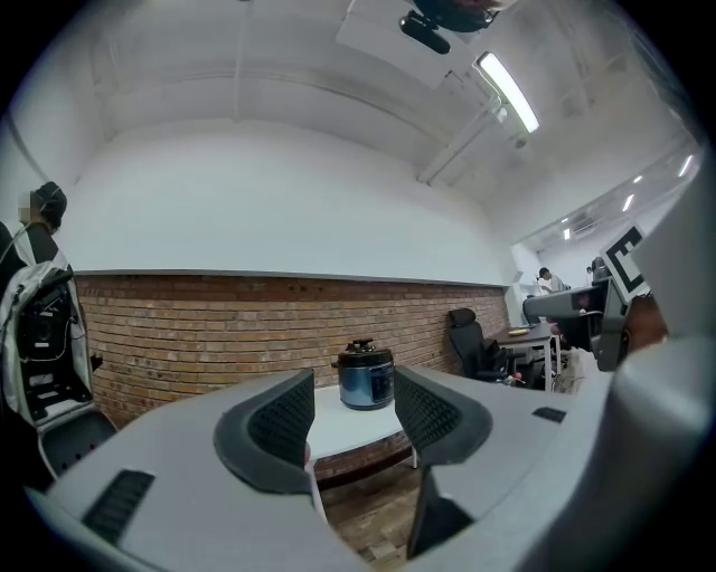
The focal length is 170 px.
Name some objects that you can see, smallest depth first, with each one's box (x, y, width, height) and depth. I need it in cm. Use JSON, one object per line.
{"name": "blue electric pressure cooker", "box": [332, 339, 62, 71], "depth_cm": 58.2}
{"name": "black office chair", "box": [449, 308, 75, 74], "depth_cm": 117.8}

